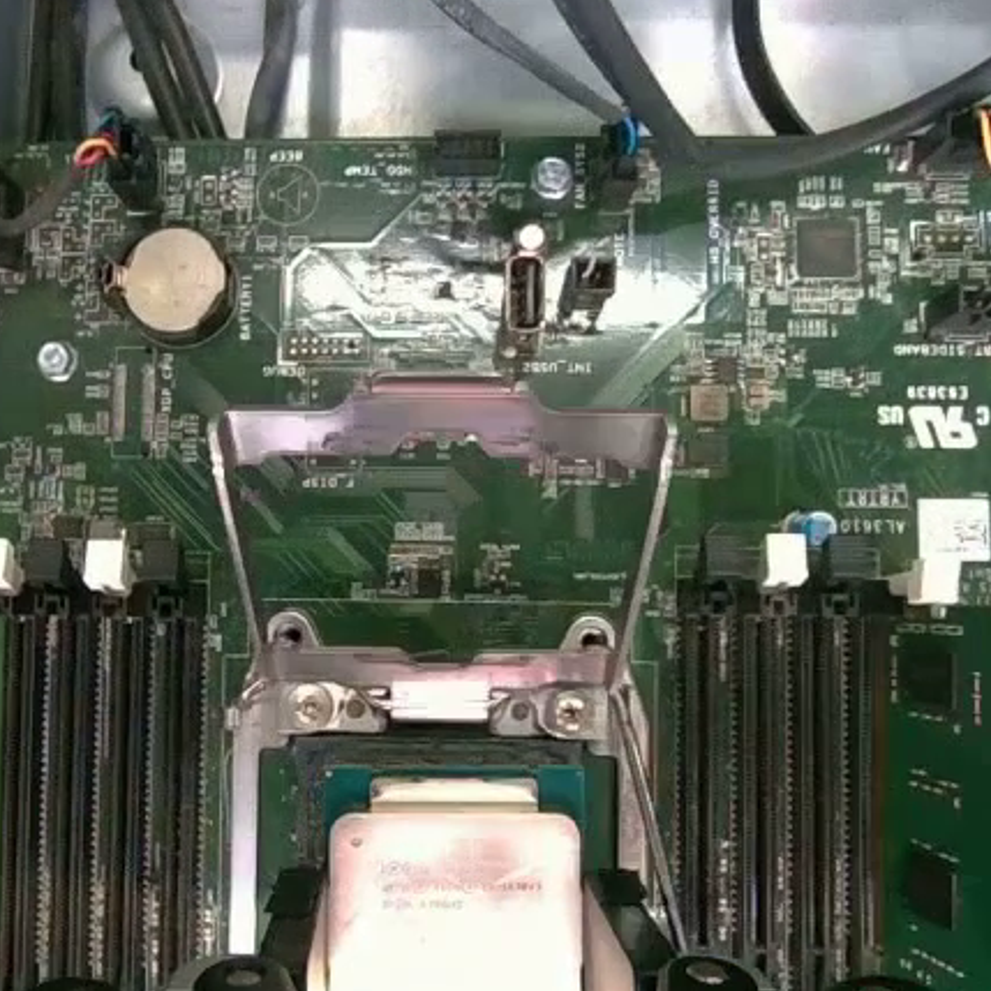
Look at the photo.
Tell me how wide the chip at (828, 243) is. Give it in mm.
12 mm
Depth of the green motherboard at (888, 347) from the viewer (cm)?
16.9 cm
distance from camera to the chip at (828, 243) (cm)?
17.1 cm
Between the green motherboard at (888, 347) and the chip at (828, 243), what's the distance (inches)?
0.9 in
